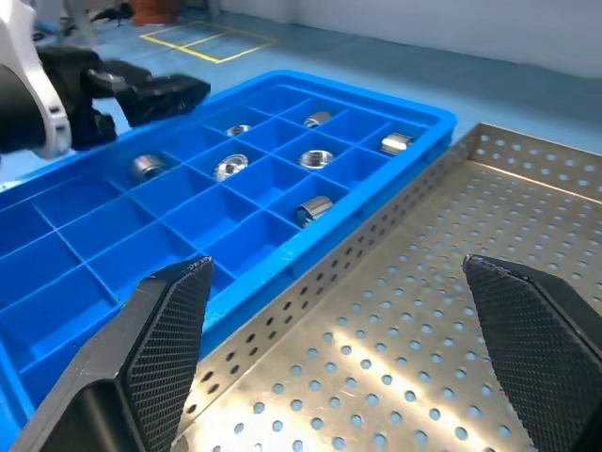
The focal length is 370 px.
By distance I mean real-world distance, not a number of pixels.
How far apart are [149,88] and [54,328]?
0.609ft

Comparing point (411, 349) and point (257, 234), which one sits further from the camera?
point (257, 234)

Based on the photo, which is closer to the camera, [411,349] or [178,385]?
[178,385]

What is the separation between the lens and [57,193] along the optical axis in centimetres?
31.7

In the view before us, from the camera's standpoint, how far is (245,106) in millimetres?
438

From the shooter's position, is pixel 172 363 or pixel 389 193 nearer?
pixel 172 363

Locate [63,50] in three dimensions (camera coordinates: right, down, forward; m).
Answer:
(-0.157, -0.120, 0.250)

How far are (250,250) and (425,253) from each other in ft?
0.452

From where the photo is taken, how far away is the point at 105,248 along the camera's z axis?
1.011ft

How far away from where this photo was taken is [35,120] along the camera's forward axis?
0.225 metres

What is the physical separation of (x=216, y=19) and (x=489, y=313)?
3.242 ft

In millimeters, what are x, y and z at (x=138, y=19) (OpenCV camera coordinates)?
(-384, -514, 910)

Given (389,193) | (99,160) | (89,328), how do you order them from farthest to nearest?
(99,160), (389,193), (89,328)

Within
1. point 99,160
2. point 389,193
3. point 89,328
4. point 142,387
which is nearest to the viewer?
point 142,387

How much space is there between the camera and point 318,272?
243 millimetres

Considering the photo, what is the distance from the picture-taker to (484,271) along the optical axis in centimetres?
9.3

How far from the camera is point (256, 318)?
0.211 meters

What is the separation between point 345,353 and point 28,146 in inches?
9.56

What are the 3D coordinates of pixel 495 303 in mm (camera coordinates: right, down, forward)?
(48, 18, 88)

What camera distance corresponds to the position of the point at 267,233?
0.294 metres

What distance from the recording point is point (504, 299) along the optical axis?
0.274 feet

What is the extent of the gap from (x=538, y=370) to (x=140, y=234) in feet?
0.854

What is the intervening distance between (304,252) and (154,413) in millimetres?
163
